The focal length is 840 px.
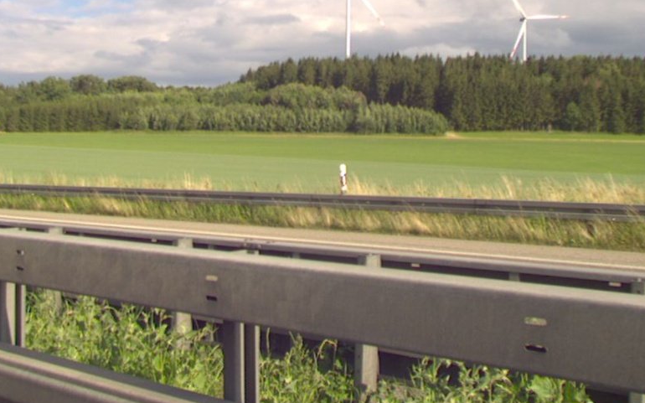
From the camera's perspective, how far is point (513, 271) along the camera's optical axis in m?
11.9

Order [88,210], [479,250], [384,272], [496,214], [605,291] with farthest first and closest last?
[88,210]
[496,214]
[479,250]
[384,272]
[605,291]

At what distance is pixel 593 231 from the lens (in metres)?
15.6

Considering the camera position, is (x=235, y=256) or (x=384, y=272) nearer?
(x=384, y=272)

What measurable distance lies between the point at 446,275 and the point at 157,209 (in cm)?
1216

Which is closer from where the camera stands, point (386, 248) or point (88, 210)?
point (386, 248)

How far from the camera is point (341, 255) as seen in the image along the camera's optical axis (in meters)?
13.8

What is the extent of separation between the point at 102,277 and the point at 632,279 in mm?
6968

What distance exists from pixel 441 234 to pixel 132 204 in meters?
9.58

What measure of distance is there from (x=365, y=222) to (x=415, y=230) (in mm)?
1250

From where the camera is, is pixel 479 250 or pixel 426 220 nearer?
pixel 479 250

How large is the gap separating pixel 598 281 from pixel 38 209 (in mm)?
18214

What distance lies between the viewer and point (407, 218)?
57.9ft

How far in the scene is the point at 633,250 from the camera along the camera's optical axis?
14.9m

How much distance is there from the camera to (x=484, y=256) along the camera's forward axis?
44.6 ft

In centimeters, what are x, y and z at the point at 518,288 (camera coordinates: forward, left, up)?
(1070, -238, -102)

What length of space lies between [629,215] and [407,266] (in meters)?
5.05

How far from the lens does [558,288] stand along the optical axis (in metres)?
10.6

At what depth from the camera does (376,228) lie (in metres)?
17.9

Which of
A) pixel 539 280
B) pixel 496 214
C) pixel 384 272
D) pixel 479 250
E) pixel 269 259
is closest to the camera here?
pixel 539 280

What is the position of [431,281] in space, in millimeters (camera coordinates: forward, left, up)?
(11106, -1381, -979)

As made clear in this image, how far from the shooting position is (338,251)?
46.9 ft

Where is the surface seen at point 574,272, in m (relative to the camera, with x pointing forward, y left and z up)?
(11.83, -3.37, -0.92)
